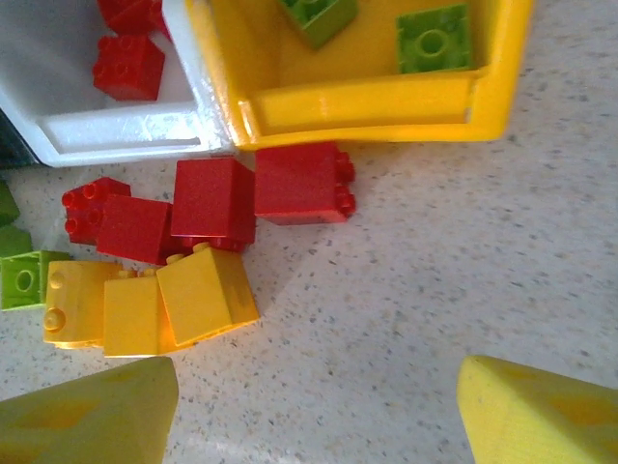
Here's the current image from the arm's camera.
Input: What distance separates the spot at pixel (445, 151) from the camera?
Output: 7.3 in.
Input: Tell me the distance from the viewpoint to the spot at pixel (239, 339).
Output: 8.0 in.
Input: Say how far the spot at pixel (119, 18) is from the spot at pixel (219, 311).
Output: 7.2 in.
Input: Say the depth of the spot at pixel (219, 311).
Output: 6.8 in.
Input: Would you say the spot at pixel (580, 84) is behind the spot at pixel (119, 18), depth-wise, from the camera's view? (yes/no)
Output: No.
